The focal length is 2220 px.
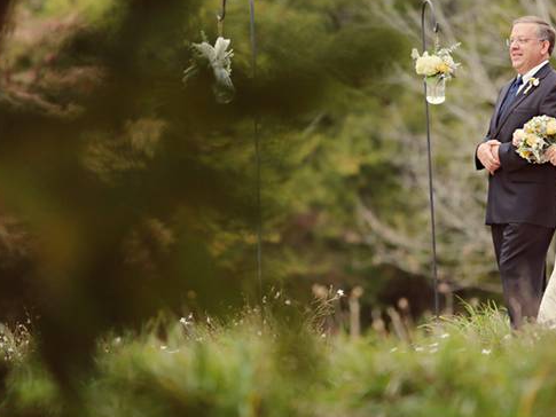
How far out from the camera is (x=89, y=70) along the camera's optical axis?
3.39 metres

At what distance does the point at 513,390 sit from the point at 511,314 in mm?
5024

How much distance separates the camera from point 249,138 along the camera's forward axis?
3.30 meters

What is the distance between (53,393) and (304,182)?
27112 millimetres

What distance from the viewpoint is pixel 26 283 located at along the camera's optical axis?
323 cm

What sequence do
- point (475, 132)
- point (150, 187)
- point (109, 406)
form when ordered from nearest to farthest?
point (150, 187)
point (109, 406)
point (475, 132)

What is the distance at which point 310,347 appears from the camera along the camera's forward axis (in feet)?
12.9

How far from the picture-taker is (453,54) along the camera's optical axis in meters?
29.5

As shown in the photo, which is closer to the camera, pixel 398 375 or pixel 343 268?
pixel 398 375

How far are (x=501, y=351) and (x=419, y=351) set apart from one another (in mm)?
466

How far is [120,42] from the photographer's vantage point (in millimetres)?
3393

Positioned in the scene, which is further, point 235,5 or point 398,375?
point 235,5

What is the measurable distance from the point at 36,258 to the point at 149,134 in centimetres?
25

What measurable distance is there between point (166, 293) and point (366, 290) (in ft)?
97.1

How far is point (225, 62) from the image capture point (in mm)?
4314

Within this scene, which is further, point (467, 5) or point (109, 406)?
point (467, 5)

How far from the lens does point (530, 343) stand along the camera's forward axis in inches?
379

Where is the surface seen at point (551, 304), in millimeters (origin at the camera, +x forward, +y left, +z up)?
(11903, -1469, -513)

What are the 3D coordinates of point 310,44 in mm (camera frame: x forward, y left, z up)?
(3248, -47, 240)

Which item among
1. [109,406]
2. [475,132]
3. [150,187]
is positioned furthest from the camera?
[475,132]

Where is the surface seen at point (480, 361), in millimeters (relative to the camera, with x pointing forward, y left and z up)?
(8556, -782, -590)

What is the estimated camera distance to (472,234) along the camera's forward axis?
92.3 feet

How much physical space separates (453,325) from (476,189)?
61.5 ft
